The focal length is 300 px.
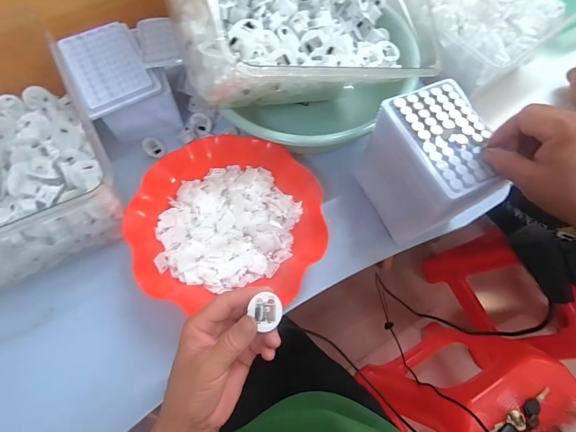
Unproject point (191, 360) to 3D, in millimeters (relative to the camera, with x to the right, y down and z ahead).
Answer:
(-79, 118, 247)

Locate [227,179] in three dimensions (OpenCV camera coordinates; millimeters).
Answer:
(-80, -48, 399)

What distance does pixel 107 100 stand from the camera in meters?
0.380

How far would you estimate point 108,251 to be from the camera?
1.272 ft

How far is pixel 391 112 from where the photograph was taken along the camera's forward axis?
0.324 m

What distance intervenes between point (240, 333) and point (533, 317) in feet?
3.689

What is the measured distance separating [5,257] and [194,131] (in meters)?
0.274

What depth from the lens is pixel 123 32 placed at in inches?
16.49

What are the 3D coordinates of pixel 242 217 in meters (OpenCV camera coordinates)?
(-0.059, 0.002, 0.393)

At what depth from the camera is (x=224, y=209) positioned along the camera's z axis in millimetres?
391

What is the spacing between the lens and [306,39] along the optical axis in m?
0.373

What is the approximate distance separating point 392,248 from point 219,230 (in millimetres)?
232

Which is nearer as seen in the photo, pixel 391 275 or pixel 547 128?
pixel 547 128

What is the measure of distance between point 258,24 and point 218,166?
0.580ft

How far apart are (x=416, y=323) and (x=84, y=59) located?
43.43 inches

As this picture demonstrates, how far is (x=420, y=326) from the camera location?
1.025 meters

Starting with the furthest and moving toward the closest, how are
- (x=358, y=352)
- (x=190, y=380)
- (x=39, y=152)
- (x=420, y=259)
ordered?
(x=420, y=259)
(x=358, y=352)
(x=39, y=152)
(x=190, y=380)

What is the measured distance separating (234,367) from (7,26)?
0.559 meters

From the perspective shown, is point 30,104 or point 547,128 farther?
point 30,104

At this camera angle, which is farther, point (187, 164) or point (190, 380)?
point (187, 164)

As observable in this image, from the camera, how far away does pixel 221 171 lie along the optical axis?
0.413 meters

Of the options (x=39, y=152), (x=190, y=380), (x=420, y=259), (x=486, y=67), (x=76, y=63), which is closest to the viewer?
(x=190, y=380)

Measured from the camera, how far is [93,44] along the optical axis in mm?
408
